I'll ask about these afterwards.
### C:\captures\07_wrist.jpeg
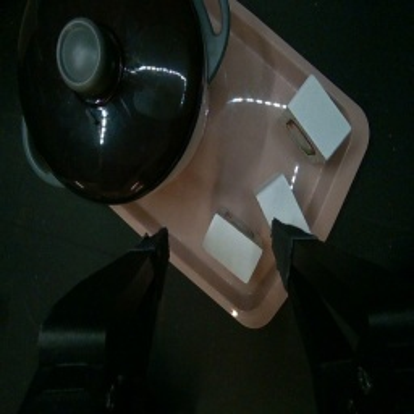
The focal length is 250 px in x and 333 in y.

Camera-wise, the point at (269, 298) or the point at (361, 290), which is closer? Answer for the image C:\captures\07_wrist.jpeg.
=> The point at (361, 290).
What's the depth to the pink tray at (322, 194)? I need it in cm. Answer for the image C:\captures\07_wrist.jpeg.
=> 21.3 cm.
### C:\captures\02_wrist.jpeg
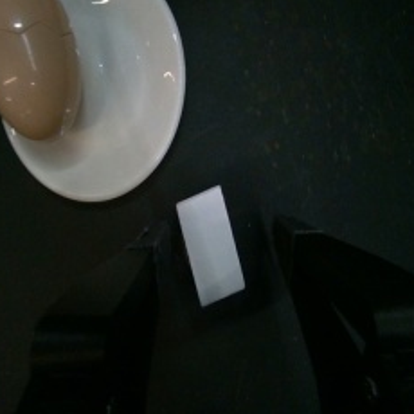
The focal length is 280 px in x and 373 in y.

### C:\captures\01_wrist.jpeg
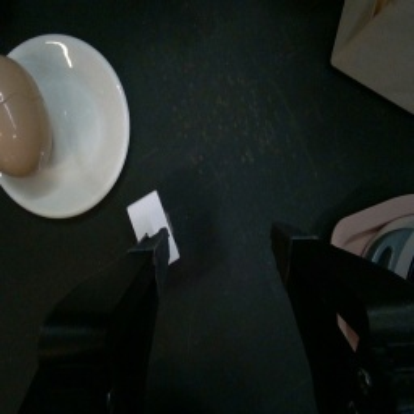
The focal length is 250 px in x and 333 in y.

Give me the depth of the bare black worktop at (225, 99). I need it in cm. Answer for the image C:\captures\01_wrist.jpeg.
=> 20.6 cm.
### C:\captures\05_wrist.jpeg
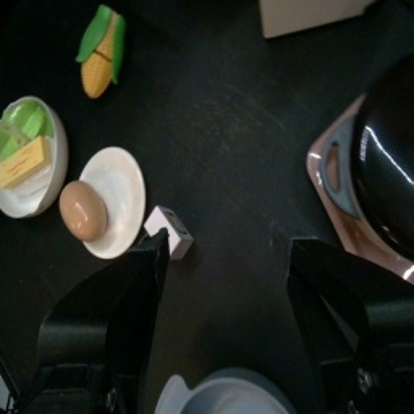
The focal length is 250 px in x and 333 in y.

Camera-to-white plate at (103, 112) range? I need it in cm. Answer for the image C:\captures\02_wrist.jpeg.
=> 15.9 cm.
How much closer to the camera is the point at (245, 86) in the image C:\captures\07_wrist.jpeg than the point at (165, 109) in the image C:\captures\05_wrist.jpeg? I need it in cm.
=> 8.1 cm.
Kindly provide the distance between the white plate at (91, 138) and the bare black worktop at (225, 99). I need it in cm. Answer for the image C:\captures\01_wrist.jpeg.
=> 10.7 cm.
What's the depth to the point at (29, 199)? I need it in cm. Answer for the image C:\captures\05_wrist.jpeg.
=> 36.5 cm.
